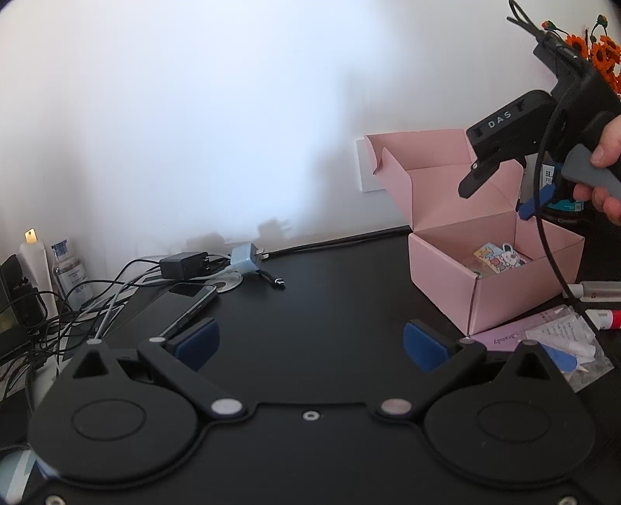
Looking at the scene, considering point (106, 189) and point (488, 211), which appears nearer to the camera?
point (488, 211)

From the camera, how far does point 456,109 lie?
46.2cm

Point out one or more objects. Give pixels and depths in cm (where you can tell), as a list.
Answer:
- phone (194, 303): 32.0 cm
- card (500, 256): 27.6 cm
- dark bench (330, 296): 31.9 cm
- clear plastic bag (574, 345)
- pen-like tube (597, 289)
- pink box (458, 284): 21.4 cm

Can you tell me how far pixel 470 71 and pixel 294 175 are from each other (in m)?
0.43

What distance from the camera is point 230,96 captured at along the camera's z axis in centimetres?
40.6

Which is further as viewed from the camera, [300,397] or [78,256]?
[78,256]

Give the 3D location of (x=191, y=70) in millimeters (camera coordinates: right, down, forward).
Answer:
(-197, -302, 379)

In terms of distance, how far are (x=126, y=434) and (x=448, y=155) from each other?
0.45 meters

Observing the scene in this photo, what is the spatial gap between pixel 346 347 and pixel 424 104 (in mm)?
451

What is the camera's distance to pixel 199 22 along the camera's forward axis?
0.35 m

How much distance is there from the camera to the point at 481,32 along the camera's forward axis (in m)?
0.41

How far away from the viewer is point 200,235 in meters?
0.47

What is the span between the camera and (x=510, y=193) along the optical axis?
0.32 meters

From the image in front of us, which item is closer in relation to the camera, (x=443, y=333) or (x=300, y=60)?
(x=443, y=333)

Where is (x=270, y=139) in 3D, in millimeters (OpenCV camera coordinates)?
(-65, -185, 441)

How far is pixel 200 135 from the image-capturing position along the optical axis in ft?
1.38

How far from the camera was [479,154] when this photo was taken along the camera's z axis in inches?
7.67

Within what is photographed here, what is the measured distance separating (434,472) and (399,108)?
0.53 meters
